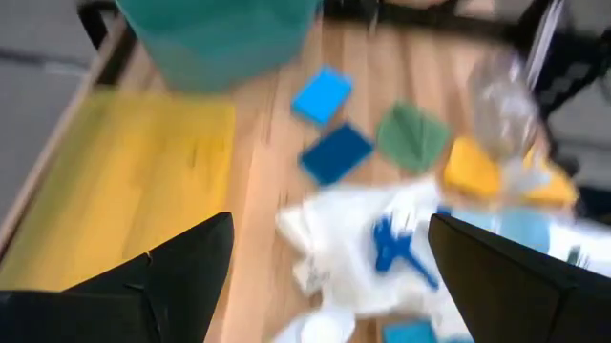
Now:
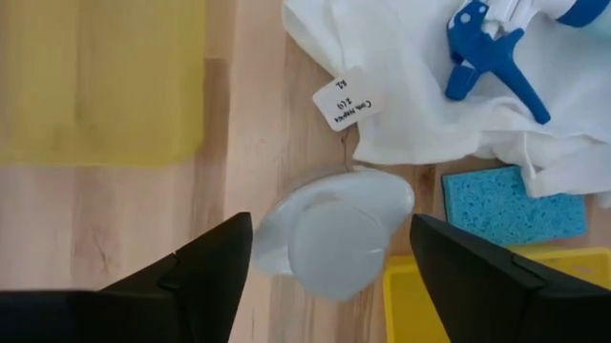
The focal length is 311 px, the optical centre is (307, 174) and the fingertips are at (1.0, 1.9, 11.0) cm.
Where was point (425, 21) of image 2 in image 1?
[358, 227]
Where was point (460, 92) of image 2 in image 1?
[384, 268]
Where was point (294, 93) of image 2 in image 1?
[278, 267]
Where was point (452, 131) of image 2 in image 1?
[381, 292]
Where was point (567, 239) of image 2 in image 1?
out of view
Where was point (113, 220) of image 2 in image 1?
out of view
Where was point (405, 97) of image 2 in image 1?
[350, 271]
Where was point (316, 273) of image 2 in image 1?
out of view
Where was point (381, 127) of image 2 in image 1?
[337, 290]
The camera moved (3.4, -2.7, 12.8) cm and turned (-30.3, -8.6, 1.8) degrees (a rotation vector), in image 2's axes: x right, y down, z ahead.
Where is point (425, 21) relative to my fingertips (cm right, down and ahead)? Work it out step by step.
Match in image 1: (358, 227)
Lens distortion: small, but the shift is too small to rely on once the turn is undone
Depth by eye ≈ 22.1 cm
Right of the camera ≈ 8.5 cm
Down from the camera ≈ -11.0 cm
From the fingertips = (right, down, depth) − fingertips = (8.5, -11.0, 22.1) − (1.0, 1.9, 11.0) = (7.5, -12.9, 11.1) cm
Would the fingertips close on that exact spot? no
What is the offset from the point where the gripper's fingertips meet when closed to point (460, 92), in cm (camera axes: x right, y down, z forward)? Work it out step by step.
Match in image 1: (384, 268)
Lens distortion: small, but the shift is too small to rely on once the turn is undone
Depth by eye ≈ 21.8 cm
Right of the camera ≈ 10.9 cm
Down from the camera ≈ -5.8 cm
From the fingertips = (right, down, depth) − fingertips = (10.9, -5.8, 21.8) − (1.0, 1.9, 11.0) = (9.9, -7.7, 10.8) cm
Would the fingertips close on that exact spot? no
